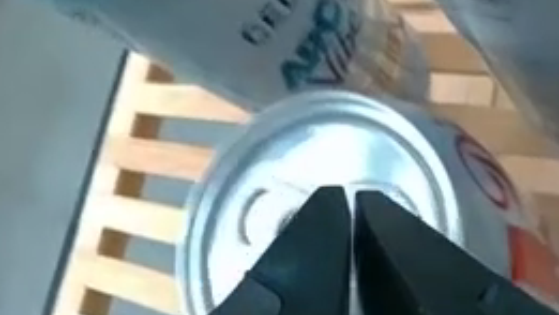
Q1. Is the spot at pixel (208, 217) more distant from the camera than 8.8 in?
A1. No.

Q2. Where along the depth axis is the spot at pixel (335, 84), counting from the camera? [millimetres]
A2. I'd say 196 mm.

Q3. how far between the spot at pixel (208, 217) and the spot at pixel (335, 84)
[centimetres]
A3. ~8.5 cm

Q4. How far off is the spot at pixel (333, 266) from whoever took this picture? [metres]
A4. Roughly 0.078 m.

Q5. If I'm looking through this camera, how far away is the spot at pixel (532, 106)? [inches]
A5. Roughly 6.2 in.

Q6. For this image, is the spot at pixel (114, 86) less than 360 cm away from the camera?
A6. Yes.

